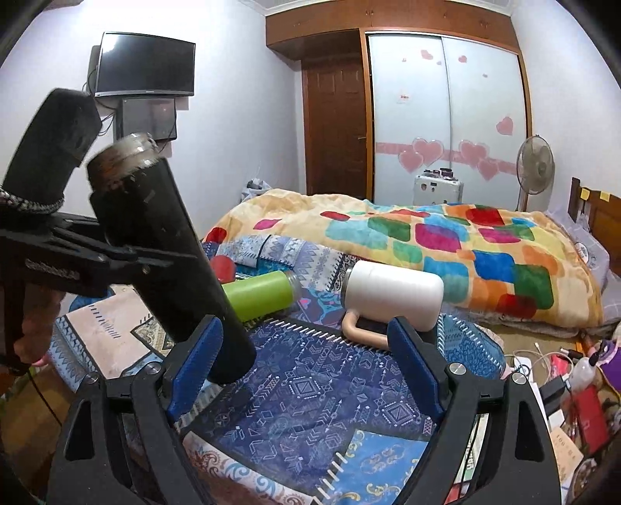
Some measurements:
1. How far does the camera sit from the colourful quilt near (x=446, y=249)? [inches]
Close to 25.4 in.
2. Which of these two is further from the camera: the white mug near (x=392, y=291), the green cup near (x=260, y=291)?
The green cup, I'd say.
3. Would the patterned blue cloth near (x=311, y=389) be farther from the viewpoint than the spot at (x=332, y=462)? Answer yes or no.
yes
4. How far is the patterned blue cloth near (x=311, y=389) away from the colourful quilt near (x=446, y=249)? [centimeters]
My estimate is 61.8 cm.
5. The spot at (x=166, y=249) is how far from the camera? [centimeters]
Depth: 12.7 cm.
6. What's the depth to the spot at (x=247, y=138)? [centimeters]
Looks like 193.0 cm.
